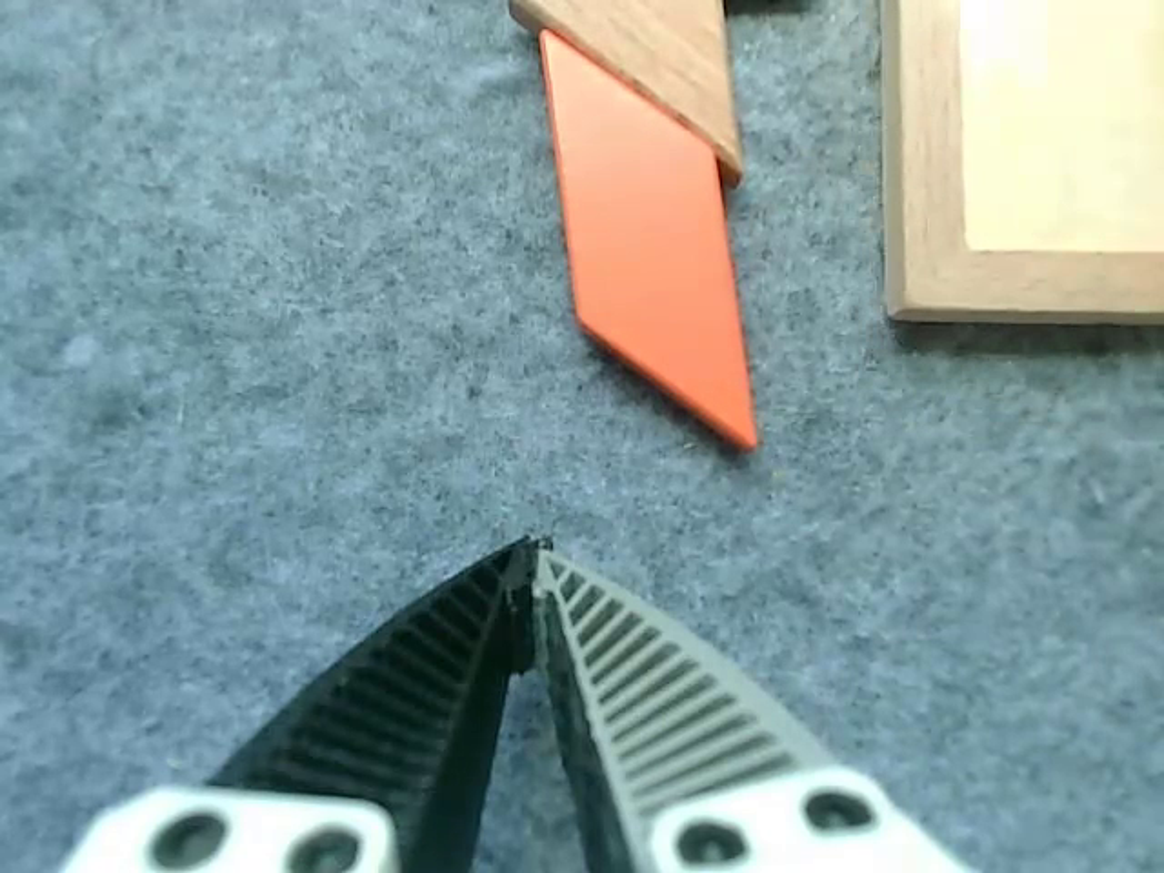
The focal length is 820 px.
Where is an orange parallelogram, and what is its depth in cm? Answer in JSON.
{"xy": [648, 250], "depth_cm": 12.8}
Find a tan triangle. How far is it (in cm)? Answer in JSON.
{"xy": [664, 46], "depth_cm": 13.1}
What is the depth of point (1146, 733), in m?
0.131
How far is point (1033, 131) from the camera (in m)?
0.135
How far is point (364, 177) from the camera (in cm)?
13.9
